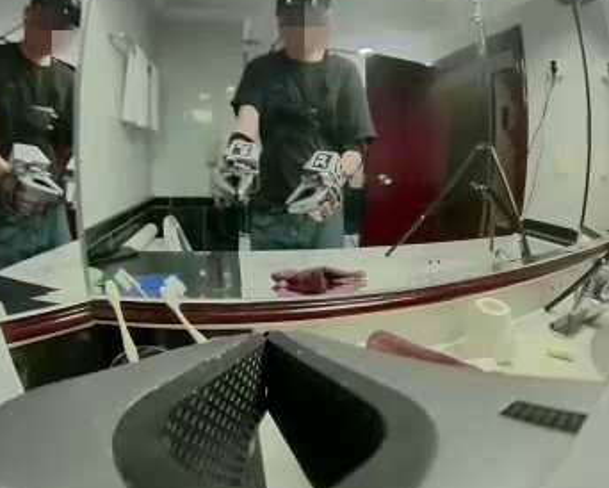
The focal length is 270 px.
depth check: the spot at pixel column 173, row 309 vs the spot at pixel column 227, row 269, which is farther the spot at pixel column 227, row 269
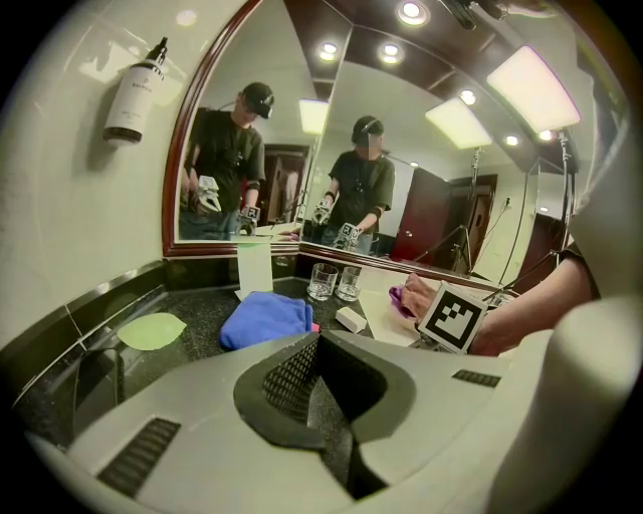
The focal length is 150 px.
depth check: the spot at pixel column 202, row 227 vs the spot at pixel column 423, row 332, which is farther the spot at pixel column 202, row 227
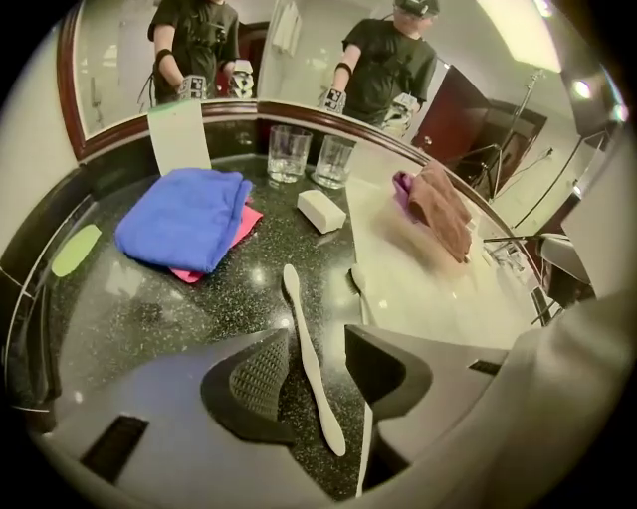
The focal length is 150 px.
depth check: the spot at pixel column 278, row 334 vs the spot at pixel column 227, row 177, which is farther the spot at pixel column 227, row 177
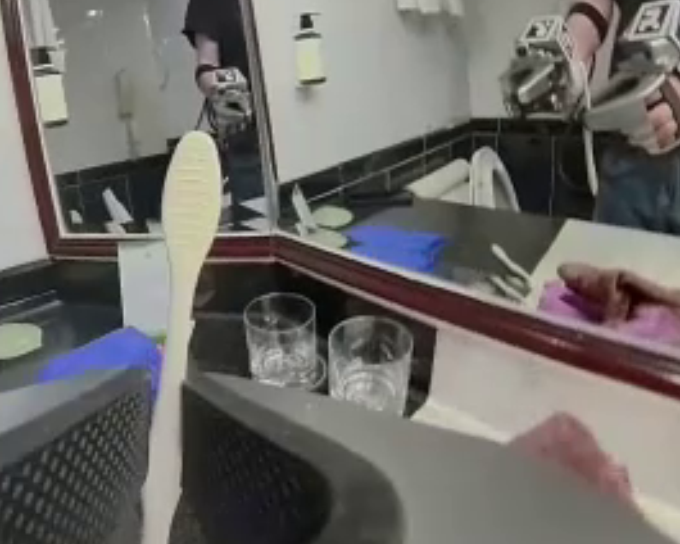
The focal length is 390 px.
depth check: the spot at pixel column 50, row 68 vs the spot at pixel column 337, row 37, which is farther the spot at pixel column 337, row 37
